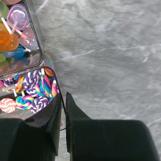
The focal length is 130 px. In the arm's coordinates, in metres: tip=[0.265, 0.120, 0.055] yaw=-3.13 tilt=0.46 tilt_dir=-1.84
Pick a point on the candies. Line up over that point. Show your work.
Candies: at (34, 89)
Where the gripper would land: (60, 79)
Gap right in the image: about -0.037 m
Gap up in the image: about -0.004 m
Image right, in the arm's axes = (cos(yaw), sin(yaw)) = (cos(-3.13), sin(-3.13)) = (-1.000, -0.012)
Image up, in the arm's axes = (-sin(yaw), cos(yaw)) = (0.012, -1.000)
Move = gap right * image right + gap up * image up = -0.037 * (-1.000, -0.012) + (-0.004) * (0.012, -1.000) = (0.037, 0.004) m
New position = tip + move = (0.265, 0.120) + (0.037, 0.004) = (0.302, 0.124) m
Length of the move = sqrt(0.037^2 + 0.004^2) = 0.037 m
Lined up before the move (within 0.02 m)? 0.037 >= 0.02, so no
